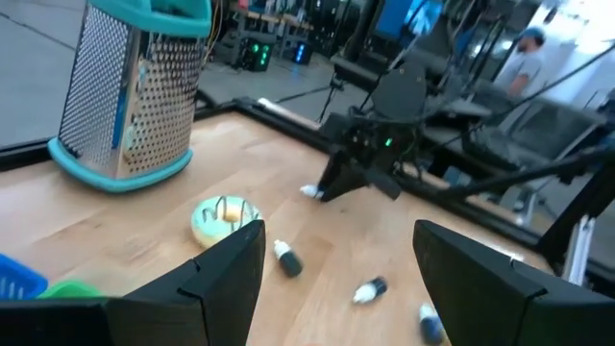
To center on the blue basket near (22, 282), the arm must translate left.
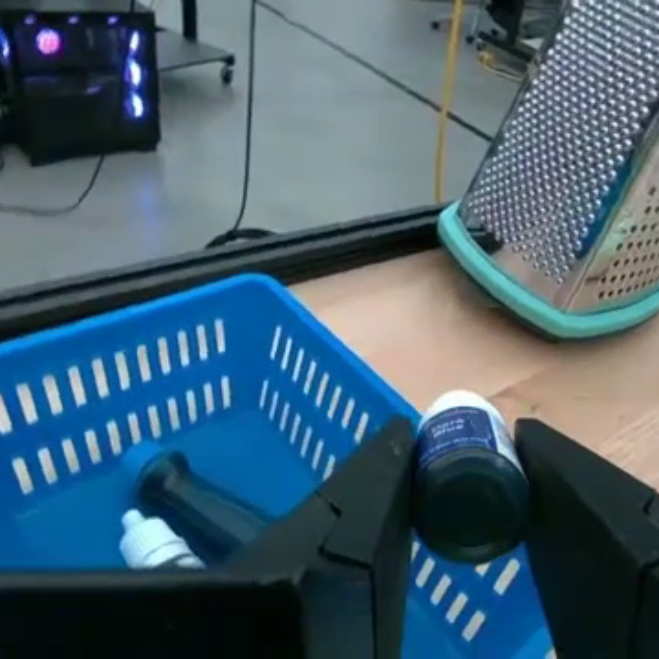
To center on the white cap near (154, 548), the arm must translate left.
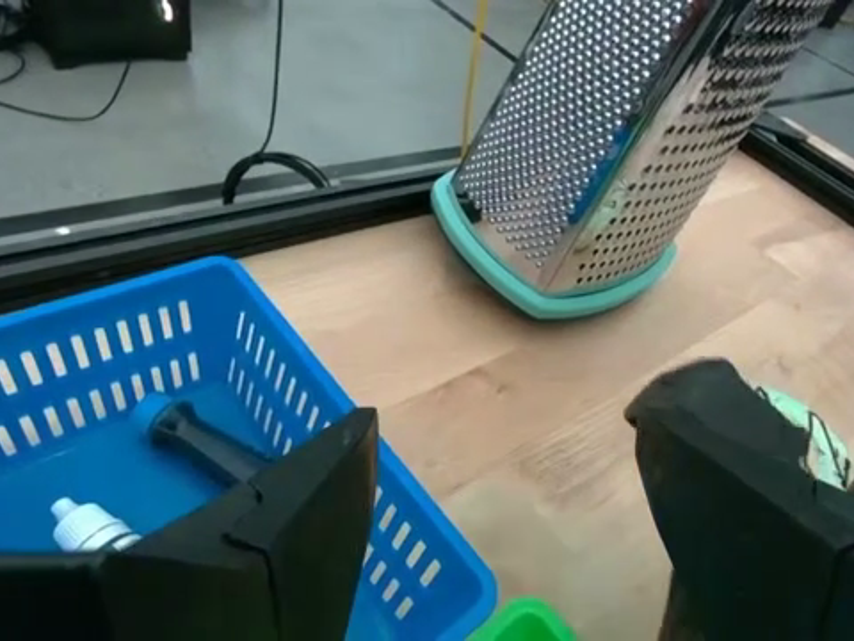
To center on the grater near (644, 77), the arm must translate right.
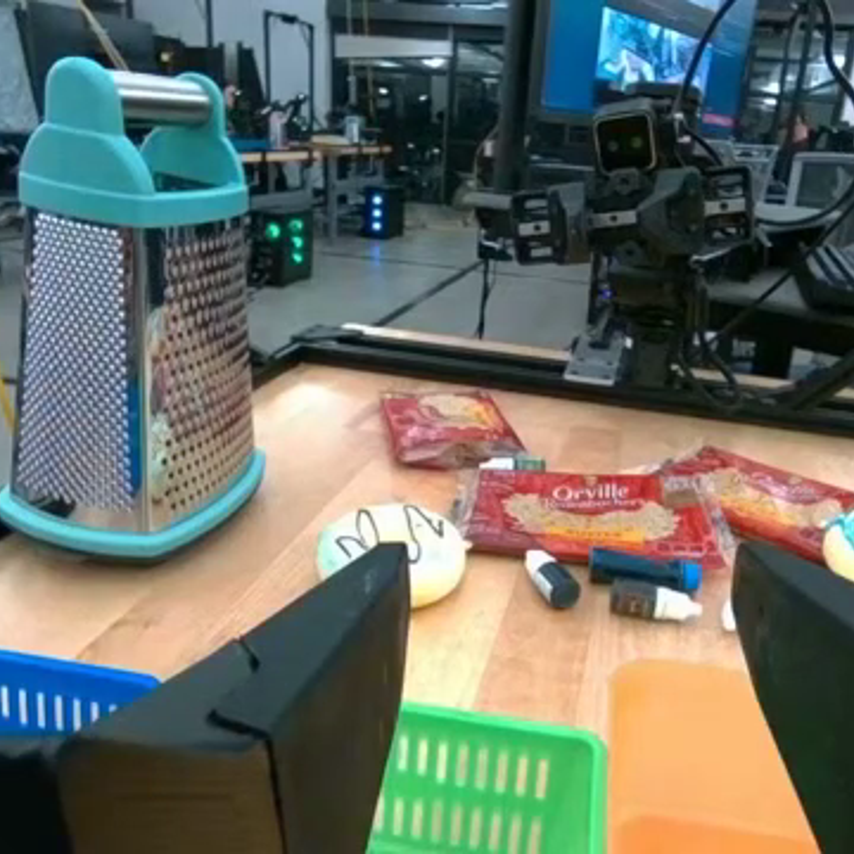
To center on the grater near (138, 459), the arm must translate left.
